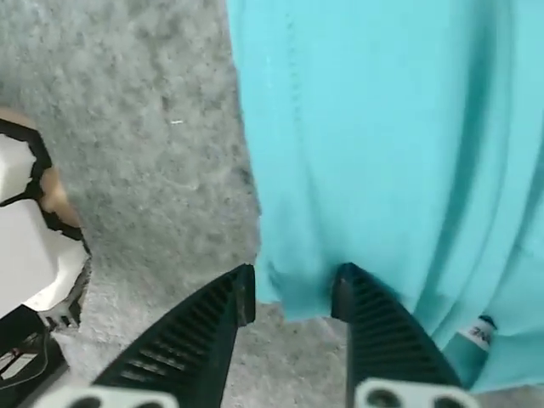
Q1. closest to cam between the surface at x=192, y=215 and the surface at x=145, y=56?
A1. The surface at x=145, y=56.

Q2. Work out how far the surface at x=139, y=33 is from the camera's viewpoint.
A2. 0.137 m.

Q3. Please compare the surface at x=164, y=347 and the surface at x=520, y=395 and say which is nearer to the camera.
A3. The surface at x=164, y=347.

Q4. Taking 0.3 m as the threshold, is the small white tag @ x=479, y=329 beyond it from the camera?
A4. No.

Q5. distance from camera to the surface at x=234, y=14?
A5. 0.115 m.

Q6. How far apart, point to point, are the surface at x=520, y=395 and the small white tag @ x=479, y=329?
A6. 0.036 m.

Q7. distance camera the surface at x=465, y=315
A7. 0.123 m.

